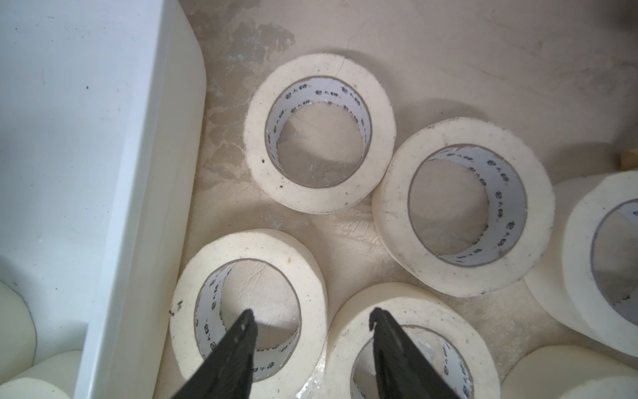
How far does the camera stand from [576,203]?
15.3 cm

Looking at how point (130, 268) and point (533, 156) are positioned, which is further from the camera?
point (533, 156)

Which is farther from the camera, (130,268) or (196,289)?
(196,289)

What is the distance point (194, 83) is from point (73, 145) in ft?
0.505

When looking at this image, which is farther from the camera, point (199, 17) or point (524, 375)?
point (199, 17)

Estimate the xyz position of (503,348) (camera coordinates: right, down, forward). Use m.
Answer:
(0.154, 0.115, 0.182)

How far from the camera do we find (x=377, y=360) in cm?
9.2

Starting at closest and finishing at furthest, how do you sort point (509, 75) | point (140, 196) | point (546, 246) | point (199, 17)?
1. point (140, 196)
2. point (546, 246)
3. point (509, 75)
4. point (199, 17)

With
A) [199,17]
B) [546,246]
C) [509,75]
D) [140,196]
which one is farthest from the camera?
[199,17]

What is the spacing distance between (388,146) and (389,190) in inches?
1.19

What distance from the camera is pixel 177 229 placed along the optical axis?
181 mm

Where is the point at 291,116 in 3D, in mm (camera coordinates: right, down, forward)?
(-22, -70, 208)

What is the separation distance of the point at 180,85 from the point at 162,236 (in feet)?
0.324

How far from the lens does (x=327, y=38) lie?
0.695ft

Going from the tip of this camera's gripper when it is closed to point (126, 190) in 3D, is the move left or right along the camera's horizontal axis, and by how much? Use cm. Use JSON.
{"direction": "left", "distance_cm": 9.9}

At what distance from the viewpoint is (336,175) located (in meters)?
0.202

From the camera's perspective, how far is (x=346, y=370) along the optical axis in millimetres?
156

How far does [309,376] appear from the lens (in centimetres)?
15.7

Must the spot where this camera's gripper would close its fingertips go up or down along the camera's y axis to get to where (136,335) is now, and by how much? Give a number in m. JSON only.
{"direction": "down", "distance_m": 0.030}

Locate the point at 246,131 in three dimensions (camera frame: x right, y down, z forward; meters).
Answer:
(-0.052, -0.047, 0.172)

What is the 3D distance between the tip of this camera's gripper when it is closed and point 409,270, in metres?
0.092

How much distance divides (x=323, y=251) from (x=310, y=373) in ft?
0.270

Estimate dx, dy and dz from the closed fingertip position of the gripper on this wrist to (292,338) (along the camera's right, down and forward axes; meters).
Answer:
(-0.019, 0.059, 0.092)

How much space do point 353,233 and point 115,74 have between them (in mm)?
274

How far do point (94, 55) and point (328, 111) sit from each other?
242 mm

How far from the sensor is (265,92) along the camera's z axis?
6.83 inches

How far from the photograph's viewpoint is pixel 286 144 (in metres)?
0.207
